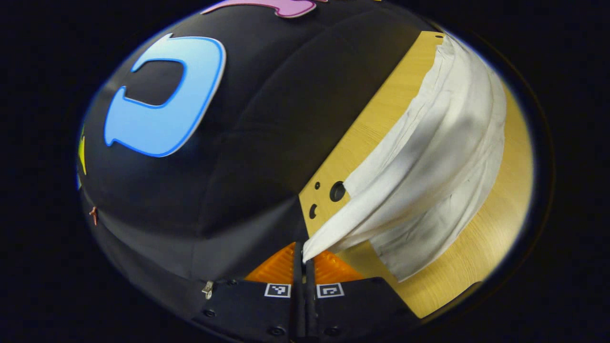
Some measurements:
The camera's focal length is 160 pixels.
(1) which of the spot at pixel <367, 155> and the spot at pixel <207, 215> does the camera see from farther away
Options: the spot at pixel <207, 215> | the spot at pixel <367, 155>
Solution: the spot at pixel <207, 215>
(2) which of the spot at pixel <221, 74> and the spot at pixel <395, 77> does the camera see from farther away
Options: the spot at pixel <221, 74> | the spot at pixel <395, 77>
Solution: the spot at pixel <395, 77>
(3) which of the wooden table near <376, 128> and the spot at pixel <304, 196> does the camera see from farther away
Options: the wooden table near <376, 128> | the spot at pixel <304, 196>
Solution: the spot at pixel <304, 196>
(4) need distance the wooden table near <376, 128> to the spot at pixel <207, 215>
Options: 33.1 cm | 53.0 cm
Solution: 53.0 cm
